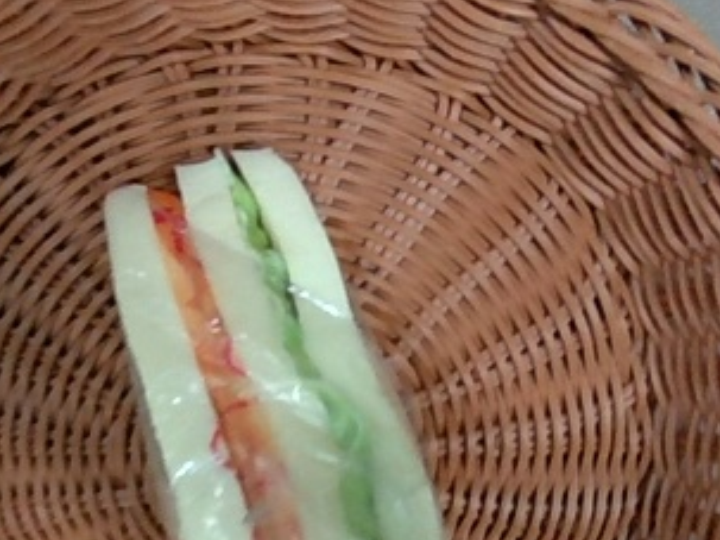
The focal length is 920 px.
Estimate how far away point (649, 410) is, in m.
0.26
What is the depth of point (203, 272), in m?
0.20
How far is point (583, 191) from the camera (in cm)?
24.0
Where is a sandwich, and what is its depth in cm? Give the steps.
Pixel: (295, 488)
Opposite edges: (169, 521), (417, 448)
Size in pixels = sqrt((417 - 169)^2 + (521 - 448)^2) = 259 px
Actual size ≈ 5.0 cm
Distance = focal length * actual size / size in pixels = 920 * 5.0 / 259 = 17.8 cm
